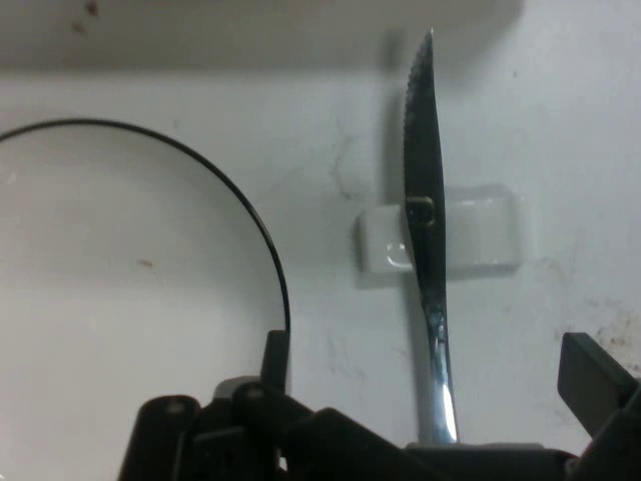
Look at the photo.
**Is the silver serrated table knife at x=426, y=230 more than 13 cm from where the picture was taken? True or false?**
True.

**is the camera less than 10 cm away from the spot at x=118, y=201
True or false?**
False.

**From the camera, how far is the spot at x=47, y=214? (Unit: cm) A rough figure will do.**
27 cm.

**I want to know how far the spot at x=220, y=328 is from the camera. (Unit: cm) A rough figure will do.**
27 cm.

